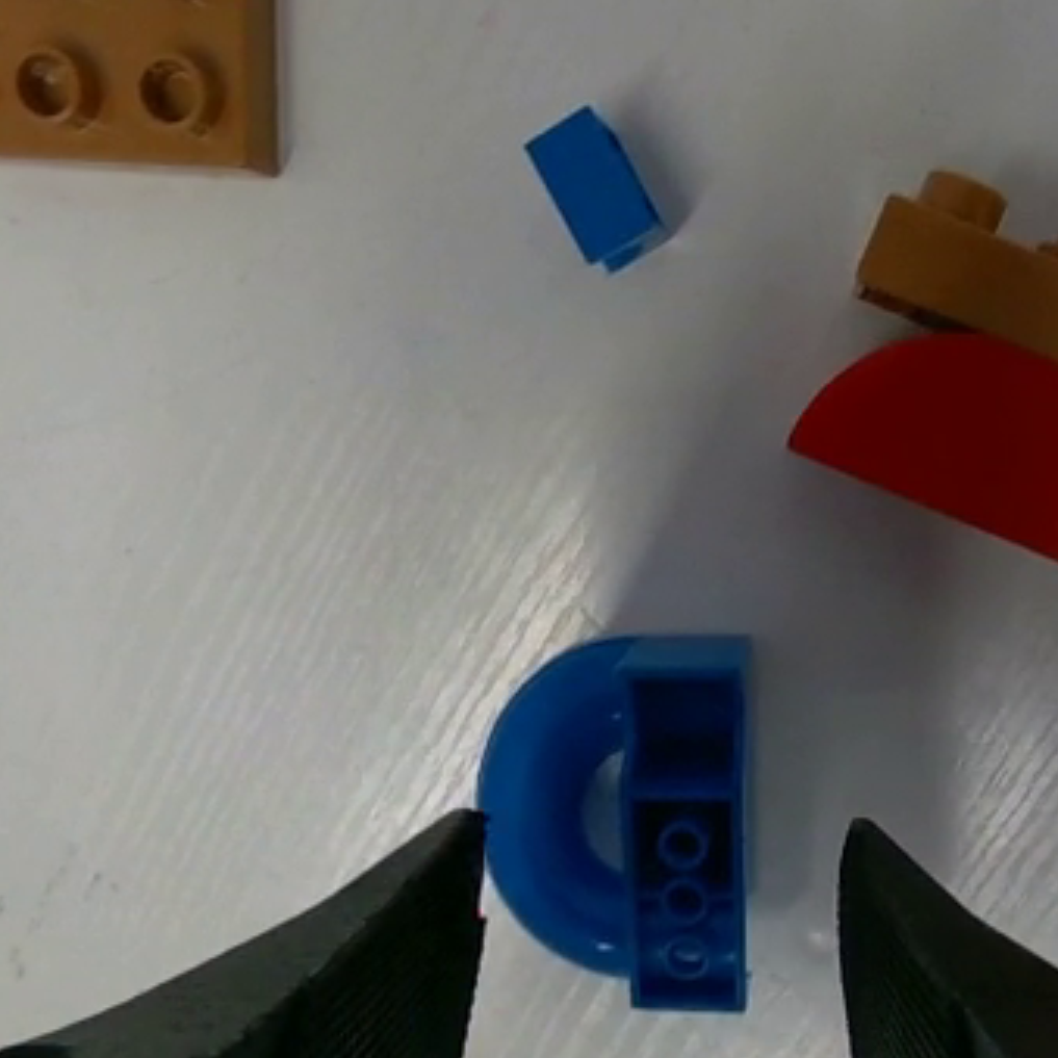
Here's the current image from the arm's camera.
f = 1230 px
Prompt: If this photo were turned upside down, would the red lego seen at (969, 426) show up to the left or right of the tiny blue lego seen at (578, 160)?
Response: left

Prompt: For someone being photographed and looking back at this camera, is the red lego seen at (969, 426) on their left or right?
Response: left

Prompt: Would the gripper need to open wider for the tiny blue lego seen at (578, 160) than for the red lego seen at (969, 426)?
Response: no

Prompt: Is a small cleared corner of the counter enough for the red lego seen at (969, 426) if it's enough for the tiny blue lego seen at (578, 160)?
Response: no

